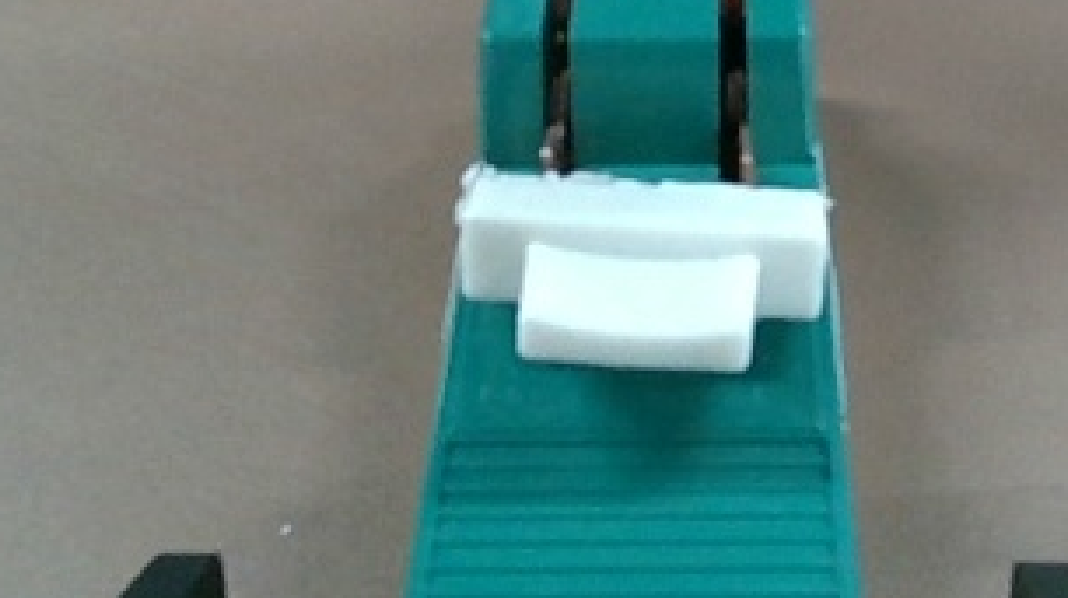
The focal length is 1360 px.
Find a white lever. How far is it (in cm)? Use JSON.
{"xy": [628, 278], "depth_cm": 14.9}
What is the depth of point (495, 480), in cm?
13.9
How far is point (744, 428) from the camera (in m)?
0.143
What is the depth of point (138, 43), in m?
0.250
